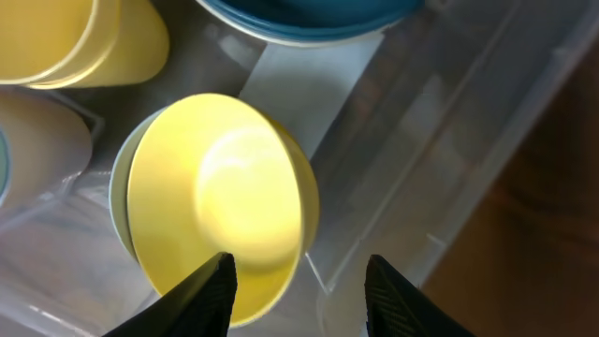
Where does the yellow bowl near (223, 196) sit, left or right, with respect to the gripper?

left

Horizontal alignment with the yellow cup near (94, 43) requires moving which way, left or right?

left

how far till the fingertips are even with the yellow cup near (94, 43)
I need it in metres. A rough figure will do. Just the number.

0.06

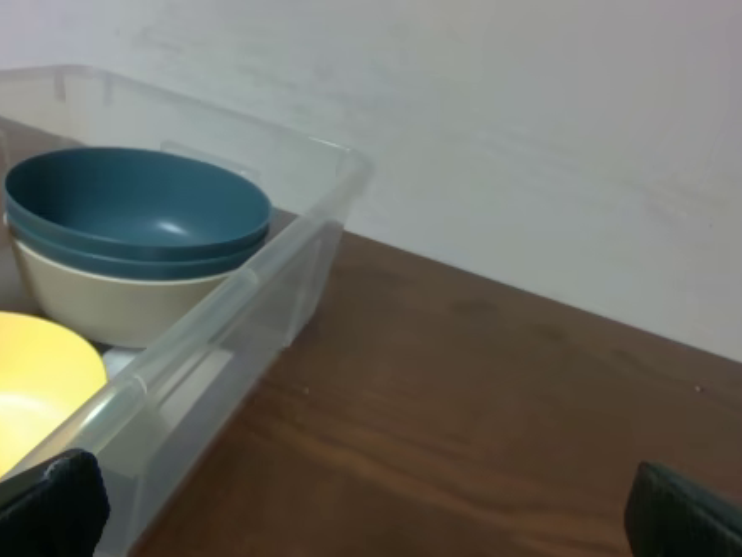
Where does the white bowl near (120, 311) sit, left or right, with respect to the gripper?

left

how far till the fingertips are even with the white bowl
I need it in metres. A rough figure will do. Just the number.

0.22

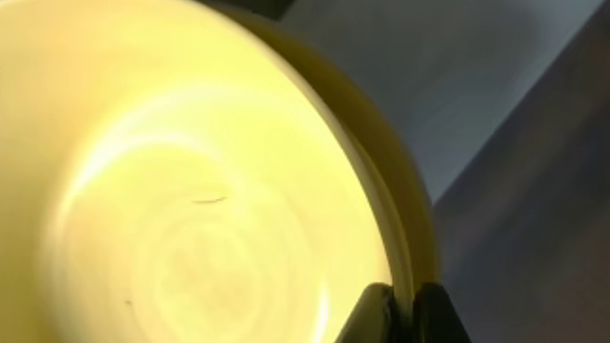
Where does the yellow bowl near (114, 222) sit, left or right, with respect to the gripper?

left

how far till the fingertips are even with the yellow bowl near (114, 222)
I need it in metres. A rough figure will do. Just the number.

0.05

